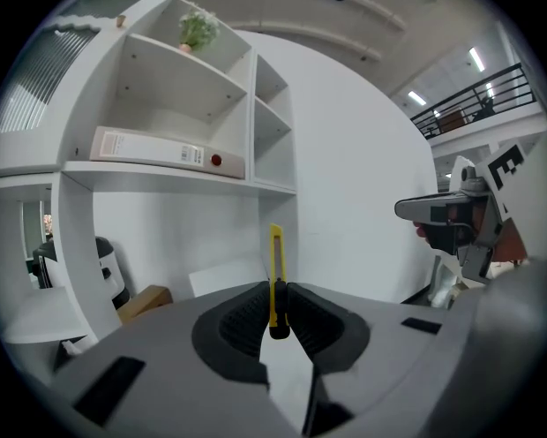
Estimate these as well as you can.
Give me the range from the camera to the yellow utility knife at pixel <275, 257>. I need it in centimetres. Answer: approximately 12.2 cm
The yellow utility knife at pixel <275, 257> from the point at <264, 230>, distance (centimetres)? Answer: approximately 60.7 cm
Distance of the point at <216, 172> from the lens (centimetres)? Answer: approximately 27.4 cm
How much more depth does the point at <262, 133> have than the point at <258, 286> (centimetres)? Answer: approximately 49.7 cm
Give me the range from the camera to the point at <287, 313>. I need it in centimetres. Answer: approximately 9.9 cm
Let me know the depth of the point at <258, 256>. I need it in centimetres. Answer: approximately 73.6 cm
For this image, determine the depth of the point at <264, 230>. I need it in centimetres. Answer: approximately 72.7 cm
Need depth of the point at <350, 226> from the camera. I need it in centimetres. Answer: approximately 81.9 cm
